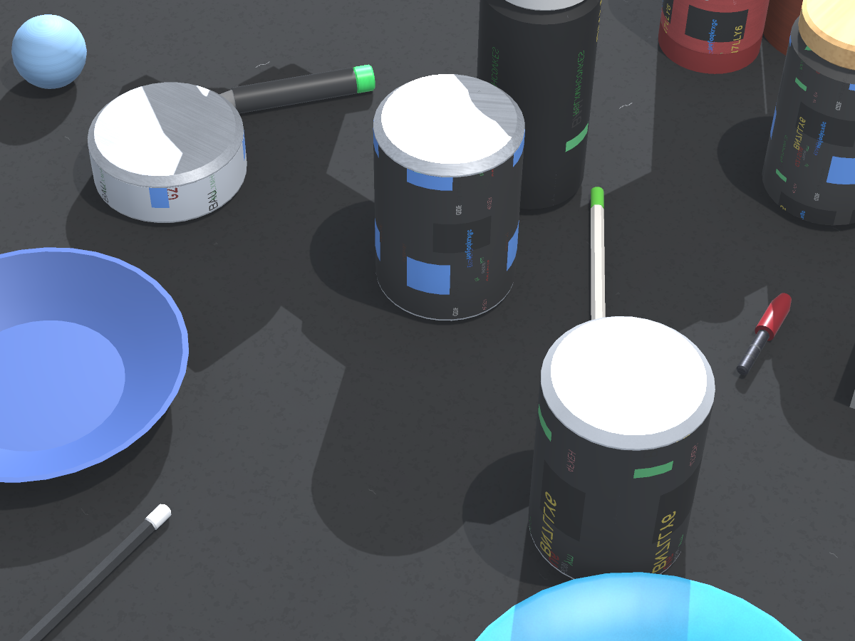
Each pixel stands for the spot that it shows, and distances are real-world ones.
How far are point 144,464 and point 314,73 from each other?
28.6 centimetres

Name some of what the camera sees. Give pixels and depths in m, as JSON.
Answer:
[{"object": "plug", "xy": [765, 330], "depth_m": 0.895}, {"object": "can", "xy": [618, 446], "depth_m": 0.719}]

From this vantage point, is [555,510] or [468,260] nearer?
[555,510]

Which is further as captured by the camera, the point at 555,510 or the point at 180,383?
the point at 180,383

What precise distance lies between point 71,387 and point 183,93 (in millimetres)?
195

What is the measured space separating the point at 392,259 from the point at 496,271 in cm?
5.3

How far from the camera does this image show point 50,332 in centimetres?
89.6

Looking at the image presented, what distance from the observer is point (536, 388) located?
87.9cm

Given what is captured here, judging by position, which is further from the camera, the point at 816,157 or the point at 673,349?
the point at 816,157

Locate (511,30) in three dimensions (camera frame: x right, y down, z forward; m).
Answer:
(0.042, -0.144, 0.872)

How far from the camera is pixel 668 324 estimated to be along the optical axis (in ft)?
2.98

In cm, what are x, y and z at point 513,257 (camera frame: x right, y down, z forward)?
(4.4, -3.3, 90.3)

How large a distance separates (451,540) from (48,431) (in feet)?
0.67

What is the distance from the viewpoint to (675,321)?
2.987 feet

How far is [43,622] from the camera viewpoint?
2.546 feet

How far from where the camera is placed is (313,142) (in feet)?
3.29

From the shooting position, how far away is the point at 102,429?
2.791 ft

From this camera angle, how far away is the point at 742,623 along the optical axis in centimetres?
76.7
